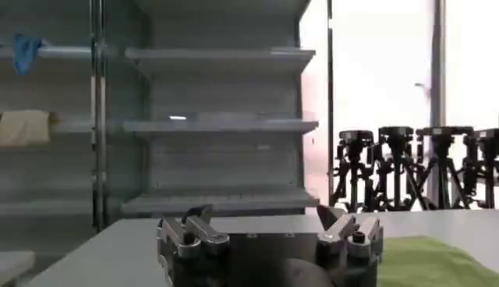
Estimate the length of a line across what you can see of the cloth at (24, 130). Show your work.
True size ≈ 15.5 cm
Endpoints: (23, 110), (25, 146)
Apparent size = √((25 - 23)² + (146 - 110)²) = 36 px
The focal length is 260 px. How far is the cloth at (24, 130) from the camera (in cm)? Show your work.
Distance from the camera = focal length · true size / apparent size = 260 · 15.5 / 36 = 111.9 cm
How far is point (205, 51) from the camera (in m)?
1.194
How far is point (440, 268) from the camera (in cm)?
42.5
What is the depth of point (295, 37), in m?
1.578
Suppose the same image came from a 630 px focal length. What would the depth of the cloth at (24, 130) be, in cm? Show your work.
Distance from the camera = focal length · true size / apparent size = 630 · 15.5 / 36 = 271.2 cm
